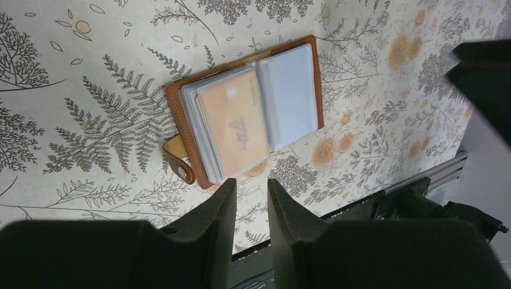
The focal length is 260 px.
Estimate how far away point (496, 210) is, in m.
0.650
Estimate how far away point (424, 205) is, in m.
0.480
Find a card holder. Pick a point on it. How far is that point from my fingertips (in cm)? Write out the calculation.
Where the fingertips would meet: pixel (252, 180), depth ~ 14.9 cm
Card holder: pixel (247, 105), depth ~ 22.7 cm
Ahead = object depth - fingertip depth = 22.7 - 14.9 = 7.8 cm
Right of the fingertips ~ -0.6 cm
Down from the fingertips ~ -5.5 cm
Total distance = sqrt(ahead**2 + right**2 + down**2) = sqrt(7.8**2 + (-0.6)**2 + (-5.5)**2) = 9.6 cm
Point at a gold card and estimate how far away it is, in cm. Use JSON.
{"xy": [229, 99], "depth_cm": 21.4}
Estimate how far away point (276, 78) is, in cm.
23.8
